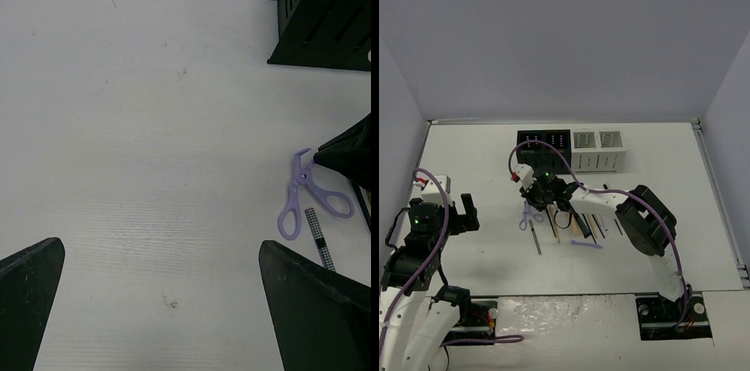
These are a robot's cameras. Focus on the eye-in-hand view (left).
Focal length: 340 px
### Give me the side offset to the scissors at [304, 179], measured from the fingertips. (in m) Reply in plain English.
Compared with the fingertips, the scissors at [304, 179] sits off to the side by 0.155m to the right.

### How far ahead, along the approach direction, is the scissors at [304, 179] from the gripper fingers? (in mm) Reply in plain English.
To be level with the scissors at [304, 179], the gripper must still advance 187mm.

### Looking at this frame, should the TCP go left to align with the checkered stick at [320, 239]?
no

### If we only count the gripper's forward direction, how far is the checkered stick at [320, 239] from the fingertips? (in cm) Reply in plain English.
Looking down the gripper's axis, the fingertips are behind the checkered stick at [320, 239] by 12.6cm.

